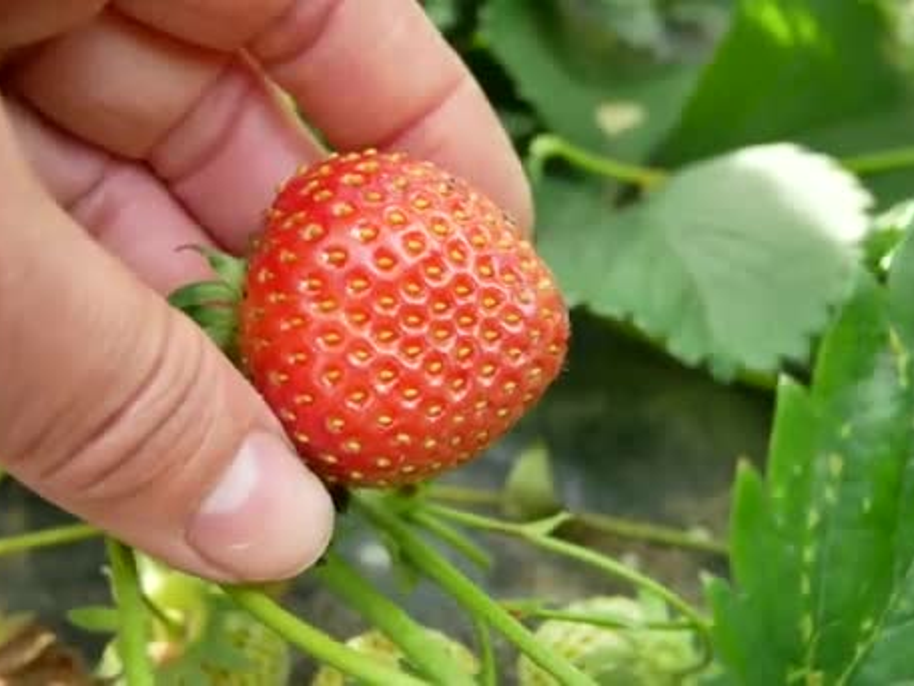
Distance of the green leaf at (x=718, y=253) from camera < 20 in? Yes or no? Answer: yes
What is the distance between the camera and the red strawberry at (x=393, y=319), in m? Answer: 0.294 m
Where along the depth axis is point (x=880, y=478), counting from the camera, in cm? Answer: 31.3 cm
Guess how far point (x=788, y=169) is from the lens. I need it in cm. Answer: 41.2 cm
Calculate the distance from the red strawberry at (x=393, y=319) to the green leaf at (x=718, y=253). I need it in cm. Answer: 12.4 cm
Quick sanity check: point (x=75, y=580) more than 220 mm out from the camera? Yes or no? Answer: yes
